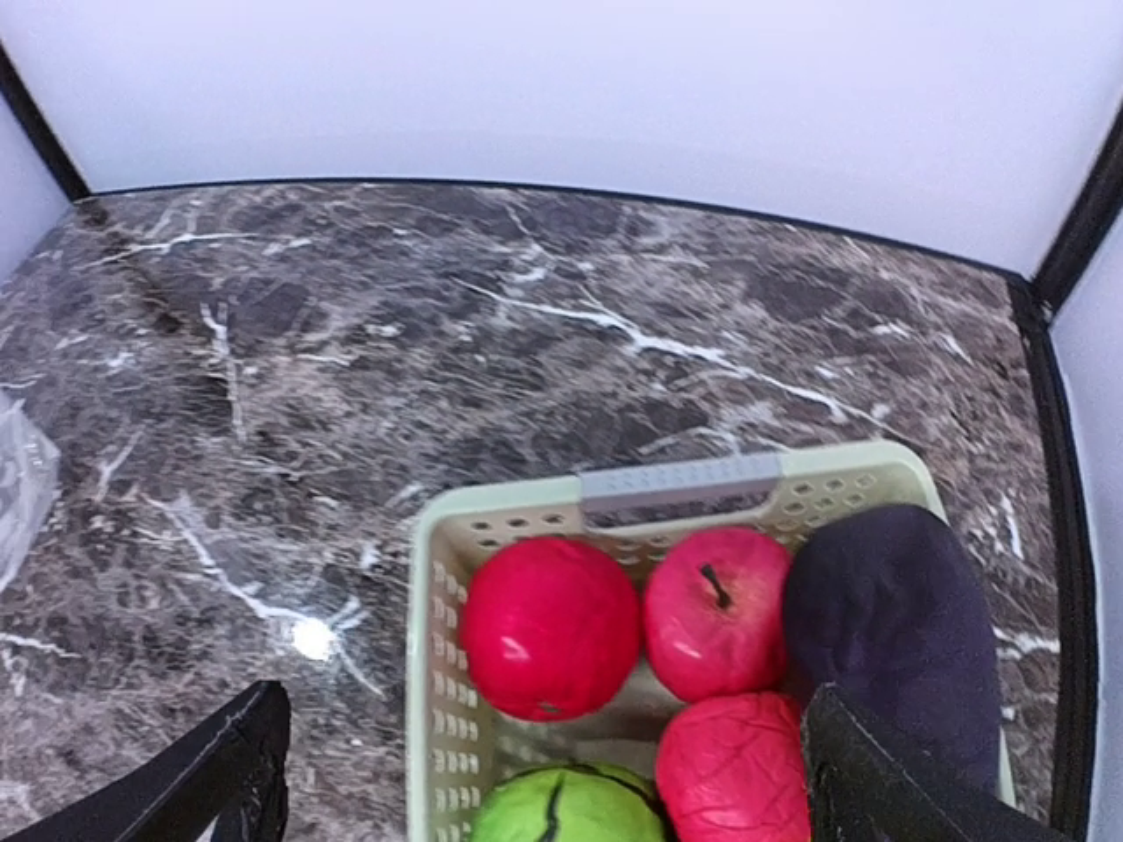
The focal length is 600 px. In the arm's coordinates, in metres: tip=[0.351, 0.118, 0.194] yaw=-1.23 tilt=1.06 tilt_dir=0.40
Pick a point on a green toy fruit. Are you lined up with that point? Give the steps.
Green toy fruit: at (574, 802)
Where the gripper would land, going straight down: (582, 759)
Offset right in the image ≈ -0.003 m
Offset up in the image ≈ -0.016 m
Image right, in the arm's axes = (cos(yaw), sin(yaw)) = (cos(-1.23), sin(-1.23)) = (0.334, -0.942)
Image up, in the arm's axes = (-sin(yaw), cos(yaw)) = (0.942, 0.334)
Move = offset right * image right + offset up * image up = -0.003 * (0.334, -0.942) + (-0.016) * (0.942, 0.334) = (-0.016, -0.003) m
Target = tip + move = (0.351, 0.118) + (-0.016, -0.003) = (0.335, 0.115) m
Length of the move = sqrt((-0.016)^2 + (-0.003)^2) = 0.016 m
Lined up (within 0.02 m)? 0.016 < 0.02, so yes
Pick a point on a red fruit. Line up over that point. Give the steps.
Red fruit: at (551, 630)
Where the gripper would land, going straight down: (582, 759)
Offset right in the image ≈ -0.009 m
Offset up in the image ≈ 0.047 m
Image right, in the arm's axes = (cos(yaw), sin(yaw)) = (cos(-1.23), sin(-1.23)) = (0.334, -0.942)
Image up, in the arm's axes = (-sin(yaw), cos(yaw)) = (0.942, 0.334)
Move = offset right * image right + offset up * image up = -0.009 * (0.334, -0.942) + 0.047 * (0.942, 0.334) = (0.041, 0.024) m
Target = tip + move = (0.351, 0.118) + (0.041, 0.024) = (0.392, 0.142) m
Length of the move = sqrt(0.041^2 + 0.024^2) = 0.048 m
Lined up before moving (within 0.02 m)? 0.048 >= 0.02, so no
